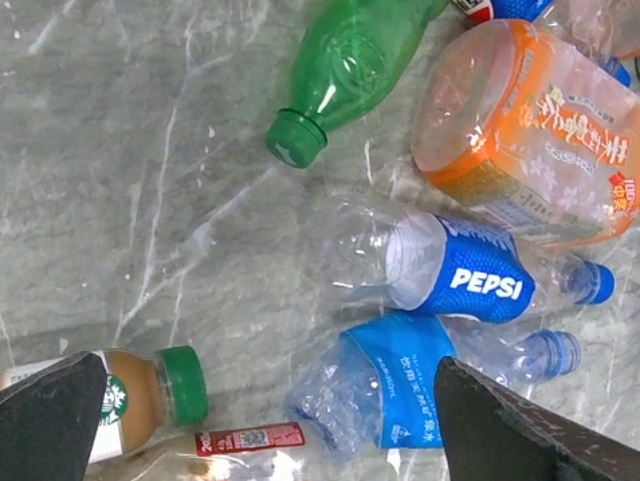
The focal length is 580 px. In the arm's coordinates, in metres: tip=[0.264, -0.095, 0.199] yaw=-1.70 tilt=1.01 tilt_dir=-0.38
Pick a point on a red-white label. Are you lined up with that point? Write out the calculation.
Red-white label: pixel (274, 435)
Going straight down, the gripper lands at: (166, 351)
Error right in the picture ≈ 0.055 m
Error up in the picture ≈ -0.042 m
Picture right, in the arm's axes = (cos(yaw), sin(yaw)) = (cos(-1.70), sin(-1.70)) = (-0.129, -0.992)
Picture up, in the arm's axes = (-sin(yaw), cos(yaw)) = (0.992, -0.129)
Move = error right × picture right + error up × picture up = 0.055 × (-0.129, -0.992) + (-0.042) × (0.992, -0.129) = (-0.049, -0.049) m
Goal = tip + move = (0.264, -0.095) + (-0.049, -0.049) = (0.215, -0.144) m
Length of the move = √((-0.049)² + (-0.049)²) = 0.069 m
Lined up (within 0.02 m)? 0.069 ≥ 0.02, so no
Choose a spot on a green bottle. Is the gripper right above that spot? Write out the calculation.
Green bottle: pixel (365, 32)
Going straight down, the gripper lands at: (166, 351)
Error right in the picture ≈ 0.098 m
Error up in the picture ≈ 0.173 m
Picture right, in the arm's axes = (cos(yaw), sin(yaw)) = (cos(-1.70), sin(-1.70)) = (-0.129, -0.992)
Picture up, in the arm's axes = (-sin(yaw), cos(yaw)) = (0.992, -0.129)
Move = error right × picture right + error up × picture up = 0.098 × (-0.129, -0.992) + 0.173 × (0.992, -0.129) = (0.159, -0.120) m
Goal = tip + move = (0.264, -0.095) + (0.159, -0.120) = (0.423, -0.215) m
Length of the move = √(0.159² + (-0.120)²) = 0.199 m
Lined up (within 0.02 m)? 0.199 ≥ 0.02, so no
